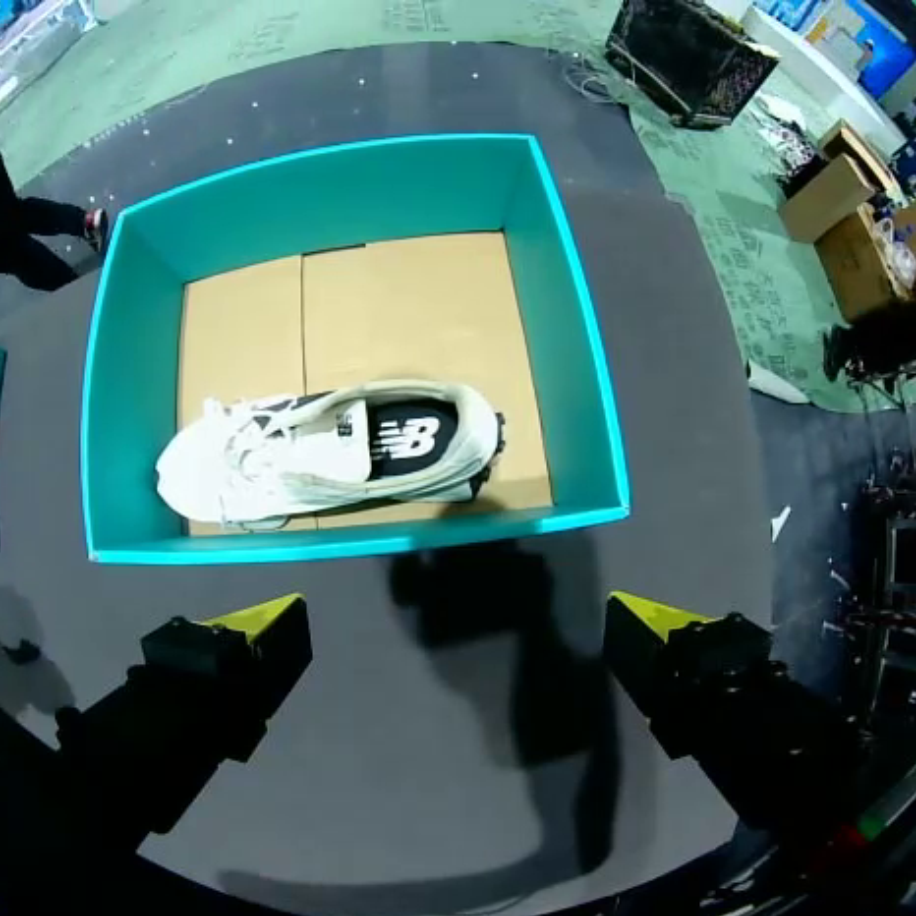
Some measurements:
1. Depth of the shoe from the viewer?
269 mm, roughly.
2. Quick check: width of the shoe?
80 mm wide.
